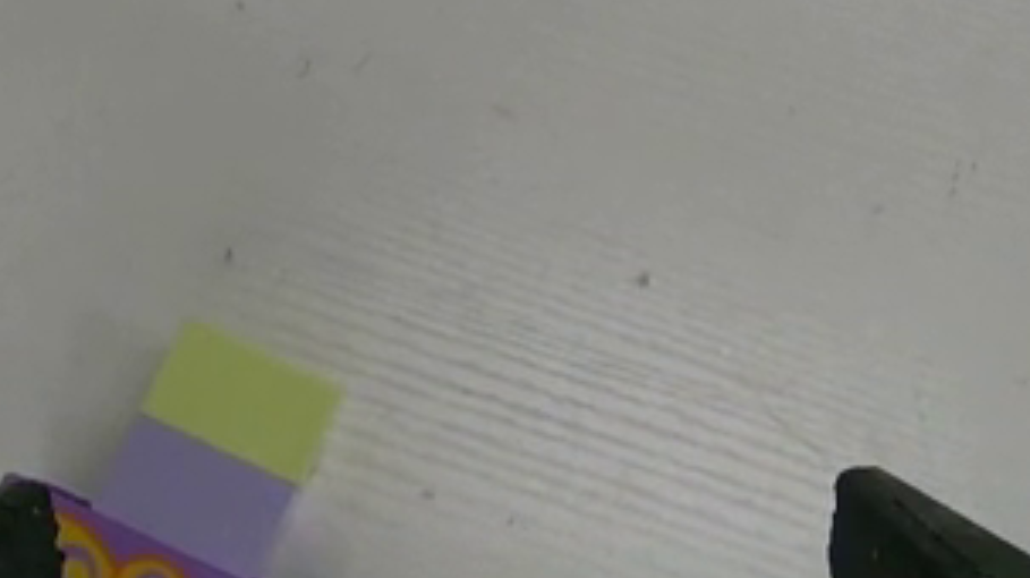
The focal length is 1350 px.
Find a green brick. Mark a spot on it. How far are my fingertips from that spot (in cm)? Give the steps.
Where the fingertips would meet: at (442, 506), depth ≈ 14.9 cm
Green brick: at (229, 392), depth ≈ 24.3 cm
Ahead = object depth − fingertip depth = 24.3 − 14.9 = 9.4 cm
Right of the fingertips ≈ -4.2 cm
Down from the fingertips ≈ -0.8 cm
Distance = √(ahead² + right² + down²) = √(9.4² + (-4.2)² + (-0.8)²) = 10.3 cm
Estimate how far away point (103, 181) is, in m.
0.277
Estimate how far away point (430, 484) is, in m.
0.275
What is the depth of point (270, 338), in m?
0.276
